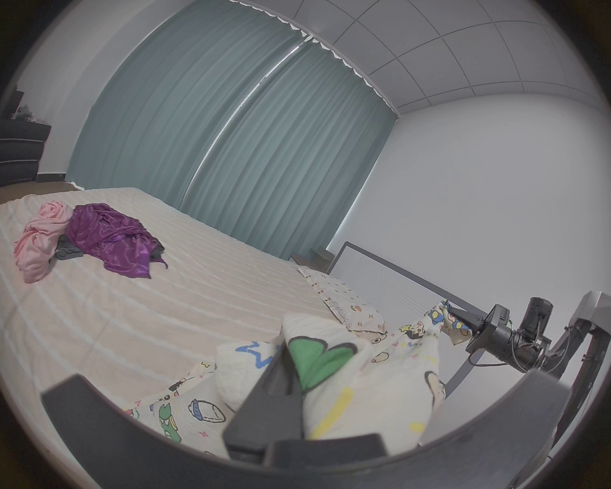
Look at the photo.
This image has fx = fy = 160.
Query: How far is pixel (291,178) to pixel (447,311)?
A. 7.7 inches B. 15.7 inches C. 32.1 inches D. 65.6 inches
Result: D
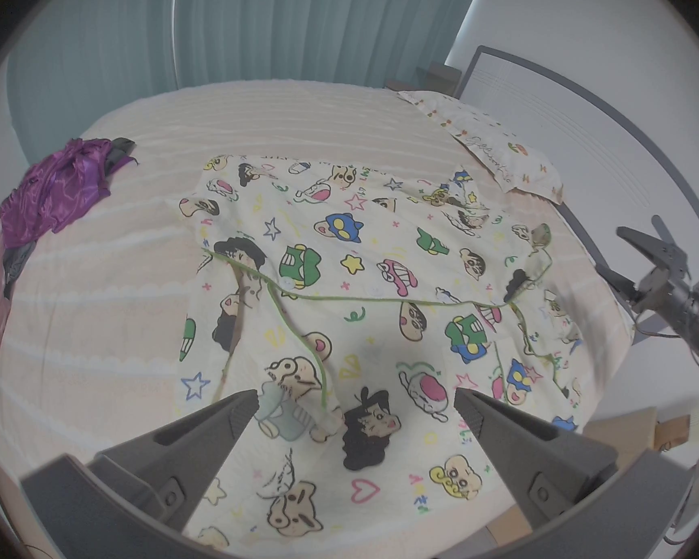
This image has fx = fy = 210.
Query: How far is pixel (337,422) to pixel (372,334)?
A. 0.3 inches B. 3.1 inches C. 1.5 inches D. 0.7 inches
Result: B
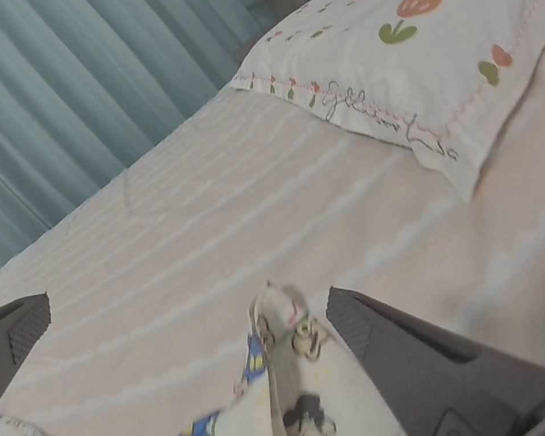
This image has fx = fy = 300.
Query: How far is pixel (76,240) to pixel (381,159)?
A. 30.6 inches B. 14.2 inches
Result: A
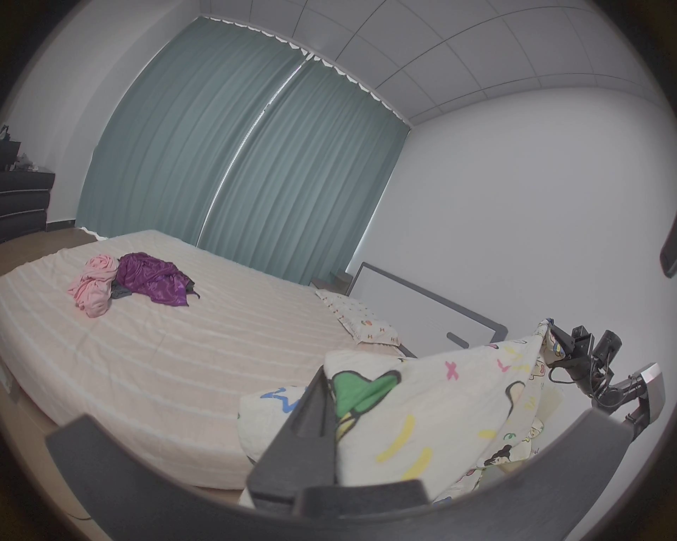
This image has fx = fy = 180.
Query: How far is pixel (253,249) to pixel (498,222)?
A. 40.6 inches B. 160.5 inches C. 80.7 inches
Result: C
